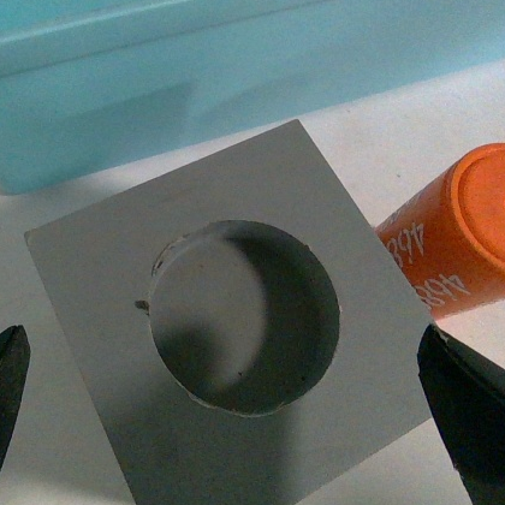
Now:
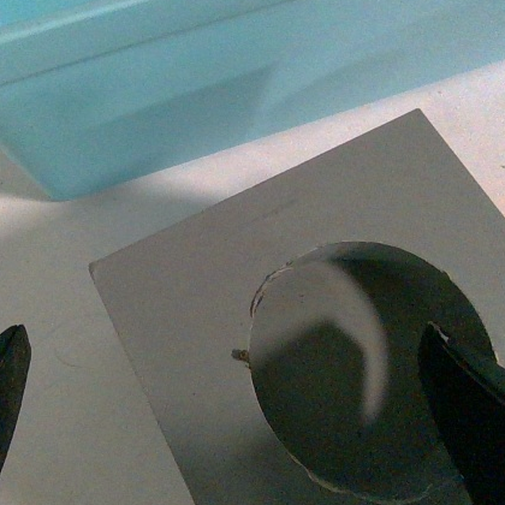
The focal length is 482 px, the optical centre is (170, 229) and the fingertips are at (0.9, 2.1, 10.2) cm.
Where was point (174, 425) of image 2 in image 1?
[86, 357]
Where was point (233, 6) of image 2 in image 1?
[154, 32]
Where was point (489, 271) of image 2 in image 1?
[342, 247]
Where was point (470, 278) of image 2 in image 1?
[327, 252]
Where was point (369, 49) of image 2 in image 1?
[276, 72]
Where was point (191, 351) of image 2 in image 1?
[103, 302]
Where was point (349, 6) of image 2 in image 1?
[253, 36]
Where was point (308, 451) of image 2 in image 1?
[192, 379]
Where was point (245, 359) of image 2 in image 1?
[145, 308]
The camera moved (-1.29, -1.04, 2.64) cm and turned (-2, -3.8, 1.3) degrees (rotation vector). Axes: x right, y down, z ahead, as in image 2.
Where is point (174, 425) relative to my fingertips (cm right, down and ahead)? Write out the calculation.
Same point in image 1: (86, 357)
Lens distortion: small
With the camera's turn undone = (86, 357) rotated by (2, 3.8, -1.3) degrees = (122, 340)
Parallax in y = 340 - 425 = -85 px
Pixels from centre = 340 - 229 = 111 px
Depth = (focal length × move down - pixels from centre × move ahead) / parallax = (482 × (-1.04) - 111 × 2.64) / (-85) = (-501.28 - 293.04) / (-85) = -794.32 / (-85) = 9.3 cm
Right of the camera = (x - centre x) × depth / focal length = (174 - 170) × 9.3 / 482 = 0.1 cm
Down from the camera = (y - centre y) × depth / focal length = (425 - 229) × 9.3 / 482 = 3.8 cm
From the fingertips = (right, down, depth) - fingertips = (0.1, 3.8, 9.3) - (0.9, 2.1, 10.2) = (-0.8, 1.7, -0.9) cm
Would closing now pinch that exact spot? maybe
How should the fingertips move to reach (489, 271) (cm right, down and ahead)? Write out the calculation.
Same point in image 1: (342, 247)
Lens distortion: small
With the camera's turn undone = (342, 247) rotated by (2, 3.8, -1.3) degrees = (379, 226)
Parallax in x = 379 - 489 = -110 px
Pixels from centre = 379 - 170 = 209 px
Depth = (focal length × move right - pixels from centre × move ahead) / parallax = (482 × (-1.29) - 209 × 2.64) / (-110) = (-621.78 - 551.76) / (-110) = -1173.54 / (-110) = 10.7 cm
Right of the camera = (x - centre x) × depth / focal length = (489 - 170) × 10.7 / 482 = 7.1 cm
Down from the camera = (y - centre y) × depth / focal length = (271 - 229) × 10.7 / 482 = 0.9 cm
From the fingertips = (right, down, depth) - fingertips = (7.1, 0.9, 10.7) - (0.9, 2.1, 10.2) = (6.2, -1.2, 0.5) cm
Would closing now pinch that exact spot? no
